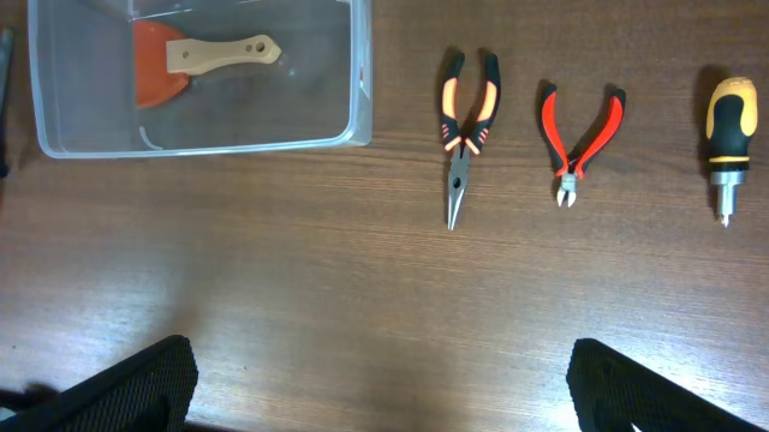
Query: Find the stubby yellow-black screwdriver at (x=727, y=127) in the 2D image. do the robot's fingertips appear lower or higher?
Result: In the 2D image, the robot's fingertips appear lower than the stubby yellow-black screwdriver at (x=727, y=127).
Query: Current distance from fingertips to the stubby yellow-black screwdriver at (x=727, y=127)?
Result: Estimated at 37 cm.
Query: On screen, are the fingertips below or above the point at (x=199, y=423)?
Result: In the image, the fingertips are above the point at (x=199, y=423).
